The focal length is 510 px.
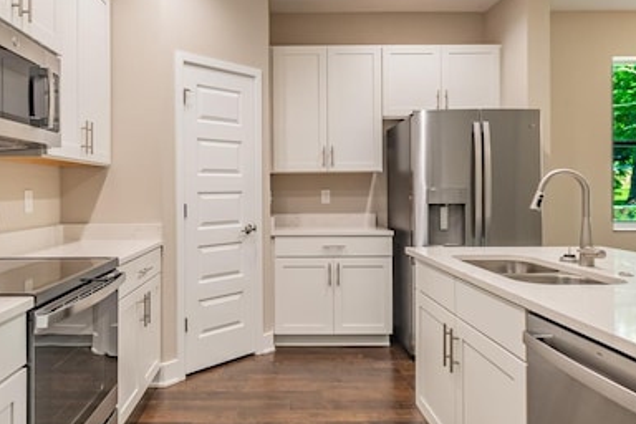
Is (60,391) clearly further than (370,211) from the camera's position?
No

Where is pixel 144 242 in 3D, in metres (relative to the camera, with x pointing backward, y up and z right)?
(-2.95, -0.18, -1.04)

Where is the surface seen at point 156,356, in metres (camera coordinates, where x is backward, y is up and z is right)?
(-3.04, -0.87, -0.98)

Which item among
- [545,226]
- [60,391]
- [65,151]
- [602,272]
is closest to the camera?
[60,391]

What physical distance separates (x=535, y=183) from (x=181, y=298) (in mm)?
2596

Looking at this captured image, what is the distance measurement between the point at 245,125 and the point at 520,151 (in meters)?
1.99

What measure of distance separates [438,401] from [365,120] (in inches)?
101

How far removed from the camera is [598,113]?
4937 mm

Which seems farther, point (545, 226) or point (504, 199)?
point (545, 226)

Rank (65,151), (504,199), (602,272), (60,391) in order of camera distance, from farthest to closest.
1. (504,199)
2. (65,151)
3. (602,272)
4. (60,391)

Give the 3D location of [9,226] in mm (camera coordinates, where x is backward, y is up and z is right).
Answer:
(-2459, -71, -1573)

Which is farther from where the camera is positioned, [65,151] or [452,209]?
[452,209]

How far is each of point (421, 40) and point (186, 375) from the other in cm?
354

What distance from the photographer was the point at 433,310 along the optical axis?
2450 millimetres

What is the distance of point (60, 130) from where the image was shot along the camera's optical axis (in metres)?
2.18

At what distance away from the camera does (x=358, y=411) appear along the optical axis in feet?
9.46

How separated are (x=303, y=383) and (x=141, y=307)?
119 cm

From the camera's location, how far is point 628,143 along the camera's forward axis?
510 centimetres

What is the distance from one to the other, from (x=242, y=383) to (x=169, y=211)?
1193 millimetres

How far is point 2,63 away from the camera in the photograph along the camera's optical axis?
1.64m

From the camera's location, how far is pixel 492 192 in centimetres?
371

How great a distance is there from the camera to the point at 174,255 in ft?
10.6

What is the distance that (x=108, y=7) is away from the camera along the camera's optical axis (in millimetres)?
3050
